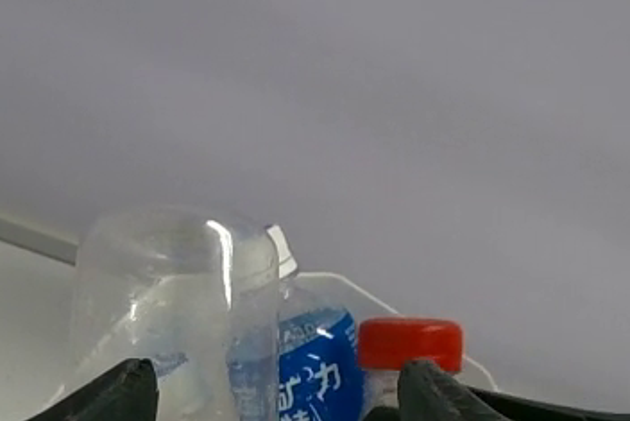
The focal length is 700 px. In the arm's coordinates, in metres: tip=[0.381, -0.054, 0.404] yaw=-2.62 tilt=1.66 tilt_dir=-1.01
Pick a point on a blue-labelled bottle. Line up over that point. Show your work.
Blue-labelled bottle: at (315, 393)
Spot straight below the gripper: below the image
Offset right in the image ~ 0.057 m
Offset up in the image ~ 0.085 m
Image right, in the arm's axes = (cos(yaw), sin(yaw)) = (cos(-2.62), sin(-2.62)) = (-0.867, -0.498)
Image up, in the arm's axes = (-sin(yaw), cos(yaw)) = (0.498, -0.867)
Move = offset right * image right + offset up * image up = 0.057 * (-0.867, -0.498) + 0.085 * (0.498, -0.867) = (-0.007, -0.102) m
Target = tip + move = (0.381, -0.054) + (-0.007, -0.102) = (0.374, -0.156) m
Distance to move = sqrt((-0.007)**2 + (-0.102)**2) = 0.102 m
Lined up before the move (within 0.02 m)? 0.102 >= 0.02, so no
